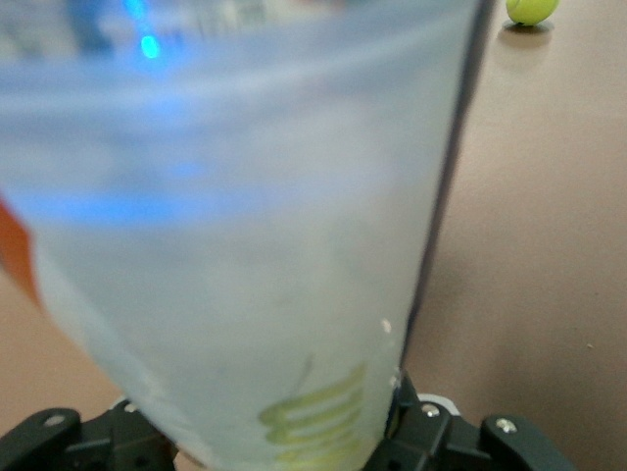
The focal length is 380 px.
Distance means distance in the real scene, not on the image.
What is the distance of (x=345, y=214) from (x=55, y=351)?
212 millimetres

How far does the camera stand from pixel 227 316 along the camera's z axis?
0.22 m

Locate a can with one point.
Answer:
[245, 225]

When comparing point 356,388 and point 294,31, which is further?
point 294,31

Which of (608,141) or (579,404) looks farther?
(608,141)

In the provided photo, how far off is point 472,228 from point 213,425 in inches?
8.94

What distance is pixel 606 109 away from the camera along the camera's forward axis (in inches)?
14.70

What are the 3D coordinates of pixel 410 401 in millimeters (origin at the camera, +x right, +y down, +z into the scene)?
(30, 52, 121)

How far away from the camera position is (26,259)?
0.24 m

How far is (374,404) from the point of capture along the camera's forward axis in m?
0.15

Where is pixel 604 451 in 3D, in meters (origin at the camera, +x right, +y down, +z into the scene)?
(0.133, 0.098, 0.174)

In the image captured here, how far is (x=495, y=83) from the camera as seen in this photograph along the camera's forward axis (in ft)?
1.41

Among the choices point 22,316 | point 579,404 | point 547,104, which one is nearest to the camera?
point 579,404

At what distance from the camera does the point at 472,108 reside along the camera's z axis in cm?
39.7

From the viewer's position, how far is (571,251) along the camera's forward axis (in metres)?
0.26

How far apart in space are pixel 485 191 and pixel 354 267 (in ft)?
0.42

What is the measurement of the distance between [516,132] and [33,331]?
1.392ft

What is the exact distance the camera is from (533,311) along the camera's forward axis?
227mm
